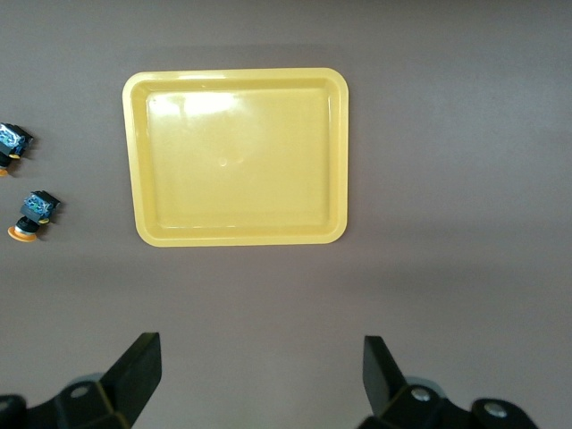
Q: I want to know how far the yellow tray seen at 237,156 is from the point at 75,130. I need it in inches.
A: 10.3 in
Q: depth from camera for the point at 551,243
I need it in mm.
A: 576 mm
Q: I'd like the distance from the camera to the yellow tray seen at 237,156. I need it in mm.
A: 552 mm
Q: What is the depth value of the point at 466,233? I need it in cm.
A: 57.4 cm
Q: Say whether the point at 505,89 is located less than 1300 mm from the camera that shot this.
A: yes
